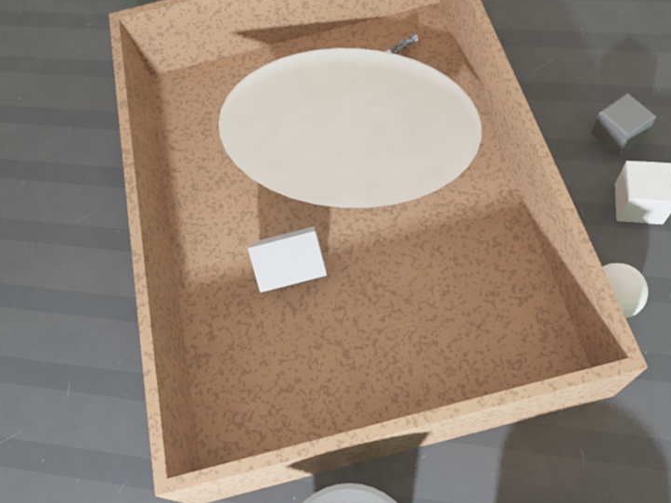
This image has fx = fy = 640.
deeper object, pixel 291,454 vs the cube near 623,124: The cube near 623,124.
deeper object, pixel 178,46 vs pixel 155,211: Pixel 178,46.
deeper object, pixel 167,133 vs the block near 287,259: Pixel 167,133.
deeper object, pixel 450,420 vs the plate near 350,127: The plate near 350,127.
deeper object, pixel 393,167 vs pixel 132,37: Pixel 132,37.
